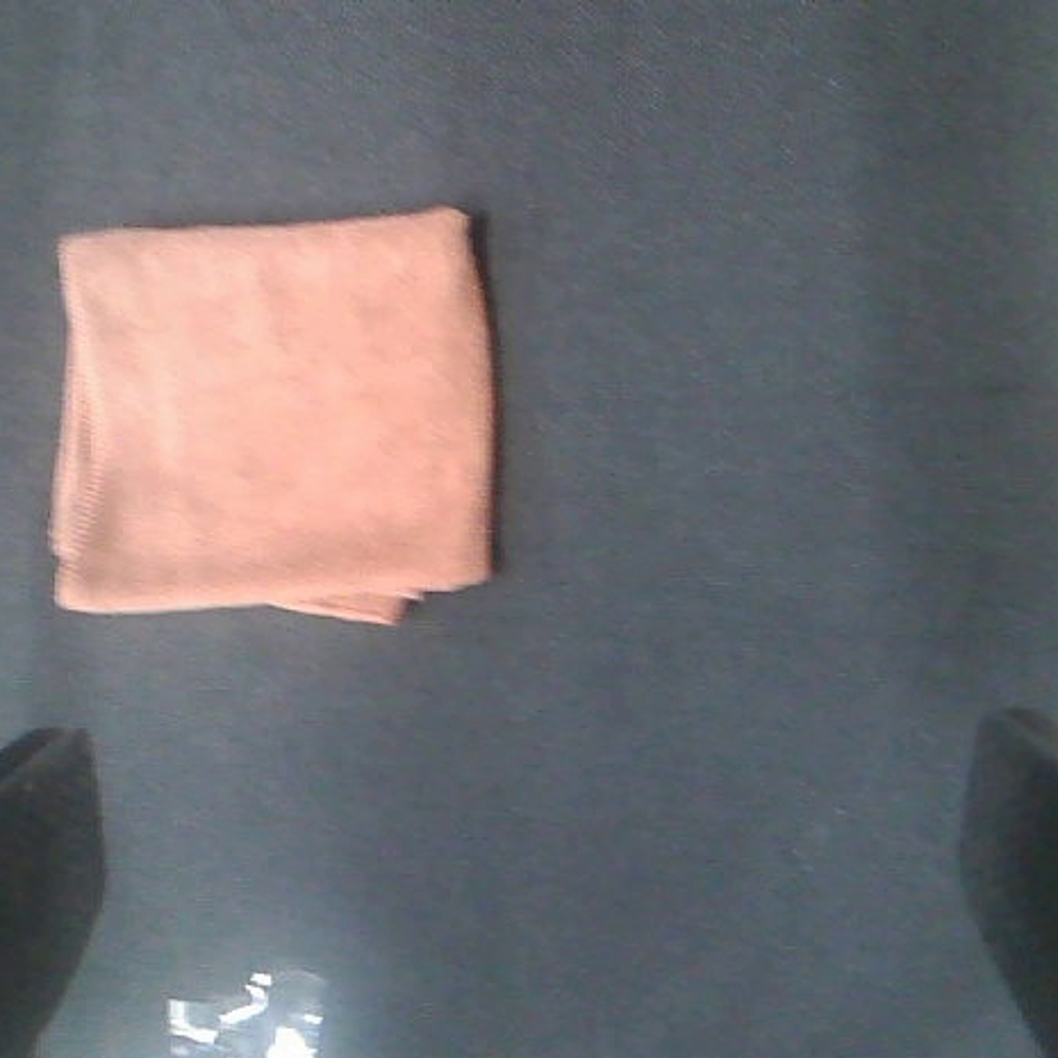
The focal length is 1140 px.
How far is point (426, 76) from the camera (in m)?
0.448
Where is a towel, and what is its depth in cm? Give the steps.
Position in the image: (274, 410)
Endpoints: (273, 226), (273, 606)
Size in the image = 606 - 226 = 380 px
Actual size ≈ 15.1 cm
Distance = focal length * actual size / size in the image = 1140 * 15.1 / 380 = 45.3 cm
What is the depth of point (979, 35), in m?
0.393
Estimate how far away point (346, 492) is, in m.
0.440
